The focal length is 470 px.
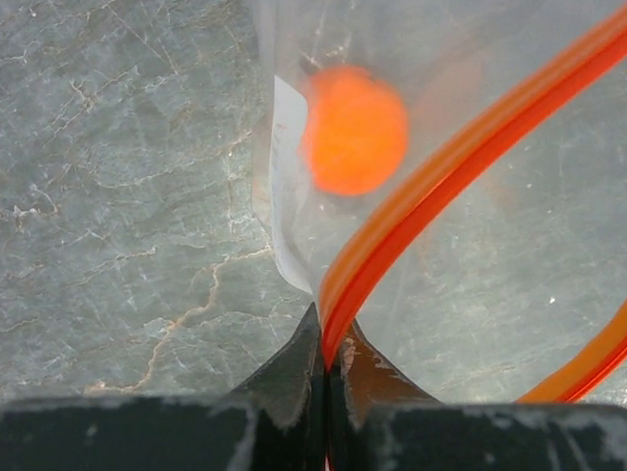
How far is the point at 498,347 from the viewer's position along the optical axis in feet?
1.221

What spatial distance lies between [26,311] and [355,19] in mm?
352

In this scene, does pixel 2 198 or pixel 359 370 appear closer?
pixel 359 370

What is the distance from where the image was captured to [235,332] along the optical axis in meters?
0.388

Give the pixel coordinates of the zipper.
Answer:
[448, 190]

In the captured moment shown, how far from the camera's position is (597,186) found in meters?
0.325

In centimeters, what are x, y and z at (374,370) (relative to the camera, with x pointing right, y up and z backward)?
(1.2, -2.6, -9.0)

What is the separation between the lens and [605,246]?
339mm

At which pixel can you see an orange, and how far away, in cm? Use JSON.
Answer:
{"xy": [354, 129], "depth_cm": 33.2}

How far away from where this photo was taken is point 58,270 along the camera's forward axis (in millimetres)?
385

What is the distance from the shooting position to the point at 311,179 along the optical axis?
1.125ft

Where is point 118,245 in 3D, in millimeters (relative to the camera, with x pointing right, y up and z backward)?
(-154, -8, -373)

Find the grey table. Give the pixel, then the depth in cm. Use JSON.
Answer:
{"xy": [93, 179], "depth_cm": 35.8}

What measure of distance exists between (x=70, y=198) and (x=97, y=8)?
0.137m

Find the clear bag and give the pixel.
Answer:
(519, 275)

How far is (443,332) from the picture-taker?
37.2cm

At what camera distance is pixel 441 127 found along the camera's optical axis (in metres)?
0.330

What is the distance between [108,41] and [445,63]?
231mm

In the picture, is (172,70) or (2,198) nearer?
(172,70)

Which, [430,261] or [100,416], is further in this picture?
[430,261]

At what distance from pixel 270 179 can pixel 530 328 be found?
0.239m
